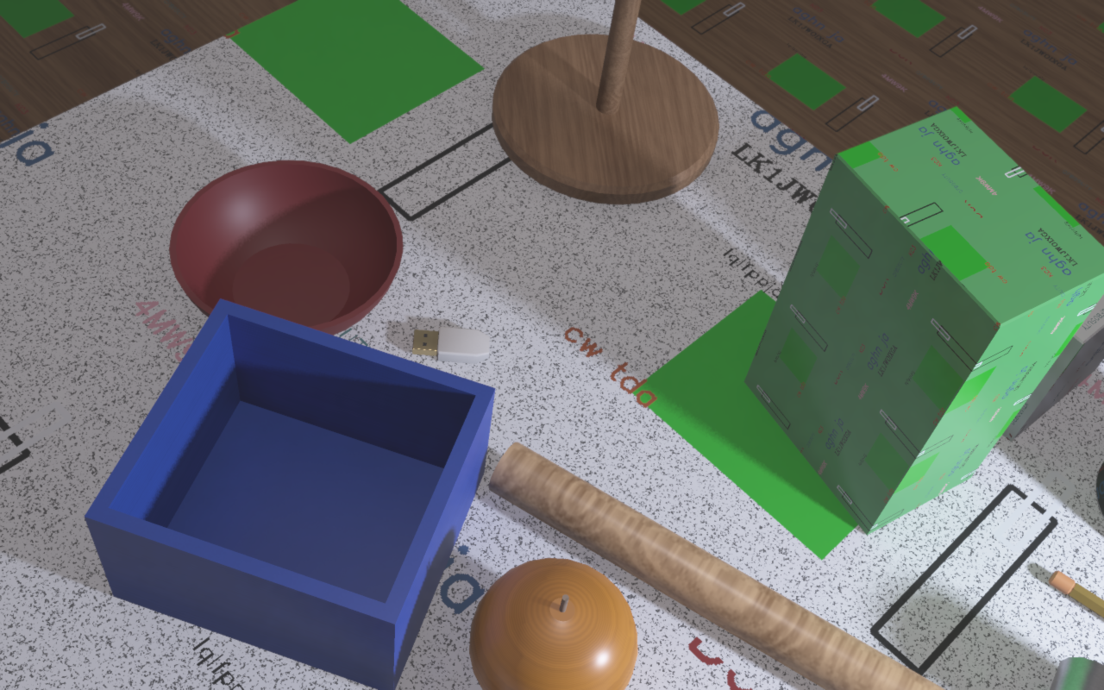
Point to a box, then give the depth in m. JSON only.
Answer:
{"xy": [920, 314], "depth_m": 0.500}

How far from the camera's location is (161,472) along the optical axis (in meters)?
0.524

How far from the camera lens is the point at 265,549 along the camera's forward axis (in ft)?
1.805

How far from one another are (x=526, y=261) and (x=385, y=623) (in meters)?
0.249

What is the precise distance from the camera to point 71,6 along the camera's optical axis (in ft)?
6.432

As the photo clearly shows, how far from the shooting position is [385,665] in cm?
50.0

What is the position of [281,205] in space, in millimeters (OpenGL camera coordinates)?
(-136, 70, -647)

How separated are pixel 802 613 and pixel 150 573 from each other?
264mm

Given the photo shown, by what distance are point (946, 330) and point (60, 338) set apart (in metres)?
0.399

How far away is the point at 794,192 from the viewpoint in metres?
0.718

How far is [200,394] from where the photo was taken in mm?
540

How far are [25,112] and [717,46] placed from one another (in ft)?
3.450

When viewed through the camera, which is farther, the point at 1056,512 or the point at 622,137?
the point at 622,137

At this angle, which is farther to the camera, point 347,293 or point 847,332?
point 347,293

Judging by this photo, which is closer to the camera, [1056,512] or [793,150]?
[1056,512]

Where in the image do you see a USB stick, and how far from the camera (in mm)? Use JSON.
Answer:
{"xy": [452, 344], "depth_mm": 620}

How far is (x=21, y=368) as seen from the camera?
0.594m

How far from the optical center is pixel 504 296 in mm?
651

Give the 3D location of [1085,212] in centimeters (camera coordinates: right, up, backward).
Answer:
(80.2, 19.9, -193.7)
